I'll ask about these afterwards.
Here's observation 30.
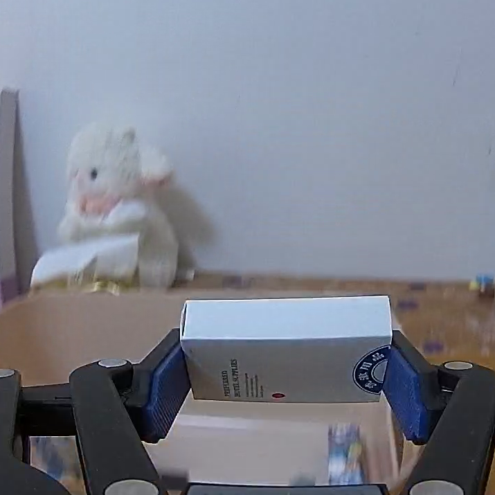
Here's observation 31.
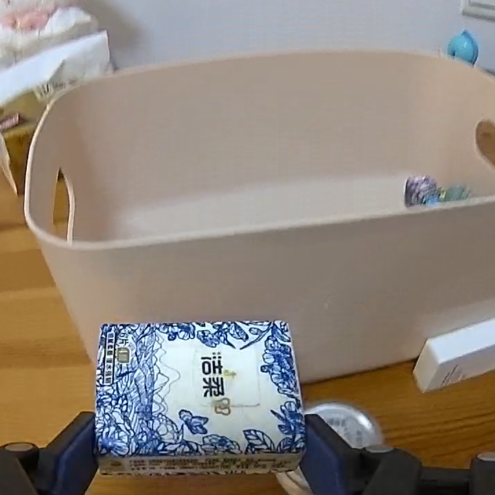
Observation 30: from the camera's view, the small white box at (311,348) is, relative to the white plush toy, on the right.
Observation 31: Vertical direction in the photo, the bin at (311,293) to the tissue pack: down.
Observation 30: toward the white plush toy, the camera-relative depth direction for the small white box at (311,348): farther
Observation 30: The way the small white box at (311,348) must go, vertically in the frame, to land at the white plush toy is up.
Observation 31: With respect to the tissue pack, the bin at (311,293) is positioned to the right in the frame.
